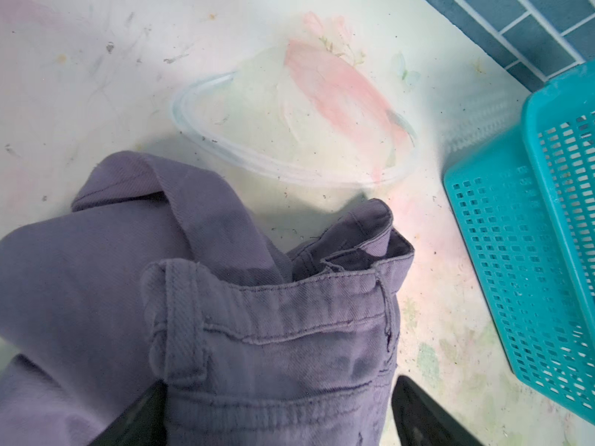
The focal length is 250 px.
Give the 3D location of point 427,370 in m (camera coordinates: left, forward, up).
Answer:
(-0.148, 0.288, -0.160)

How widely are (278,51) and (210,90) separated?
0.083 meters

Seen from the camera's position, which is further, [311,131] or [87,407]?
[311,131]

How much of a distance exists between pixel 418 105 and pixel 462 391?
335 mm

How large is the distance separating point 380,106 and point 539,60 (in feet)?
1.006

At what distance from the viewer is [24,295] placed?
104 millimetres

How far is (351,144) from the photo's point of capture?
0.916 ft

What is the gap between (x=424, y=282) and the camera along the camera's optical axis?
301mm

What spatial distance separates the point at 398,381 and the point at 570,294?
277 mm

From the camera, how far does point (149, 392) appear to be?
3.00 inches

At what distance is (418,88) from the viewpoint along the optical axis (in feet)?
1.104

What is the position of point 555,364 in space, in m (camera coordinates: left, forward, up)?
(-0.285, 0.287, -0.147)

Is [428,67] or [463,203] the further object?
[428,67]

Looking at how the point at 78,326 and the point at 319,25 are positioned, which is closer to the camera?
the point at 78,326

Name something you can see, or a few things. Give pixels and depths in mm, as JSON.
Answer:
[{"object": "teal basket", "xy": [551, 232], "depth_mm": 245}]

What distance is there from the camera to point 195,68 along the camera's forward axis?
0.715 feet

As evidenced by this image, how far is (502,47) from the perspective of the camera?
41.2 cm

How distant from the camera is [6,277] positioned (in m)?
0.107
